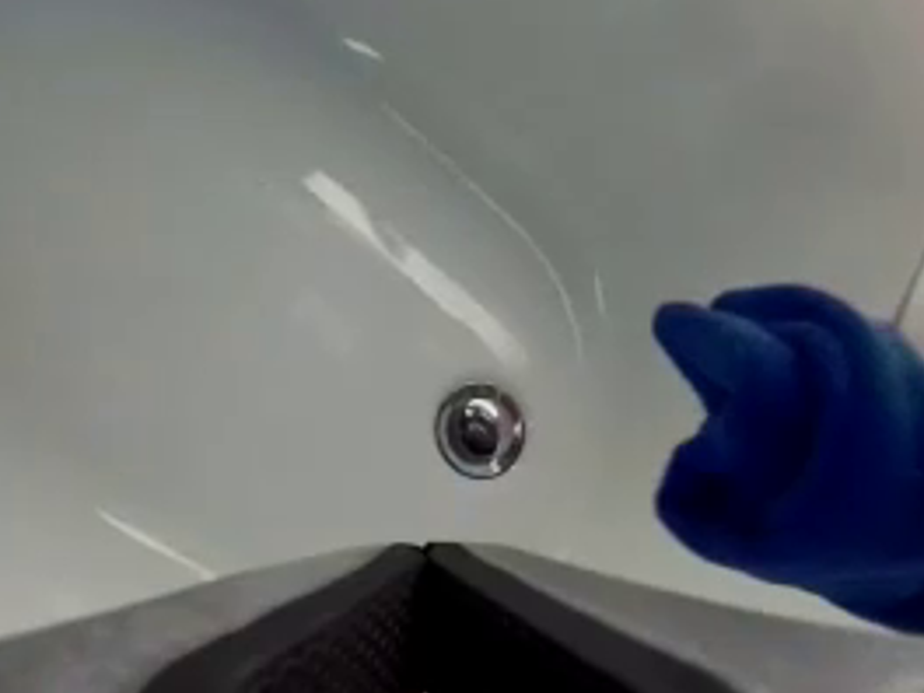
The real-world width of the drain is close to 6cm.
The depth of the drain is 37cm.
